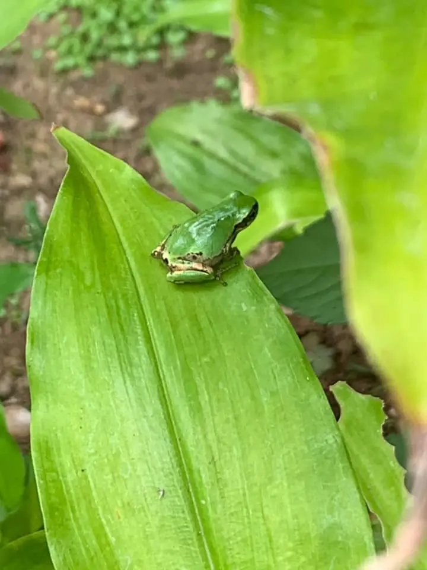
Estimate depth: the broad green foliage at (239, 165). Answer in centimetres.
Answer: 35.2 cm
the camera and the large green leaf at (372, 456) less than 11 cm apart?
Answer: no
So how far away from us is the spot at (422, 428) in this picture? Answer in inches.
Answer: 5.7 in
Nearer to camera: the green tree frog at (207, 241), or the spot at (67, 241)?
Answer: the spot at (67, 241)
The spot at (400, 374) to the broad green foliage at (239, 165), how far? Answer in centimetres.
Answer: 21.2 cm
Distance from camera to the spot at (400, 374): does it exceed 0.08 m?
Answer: yes
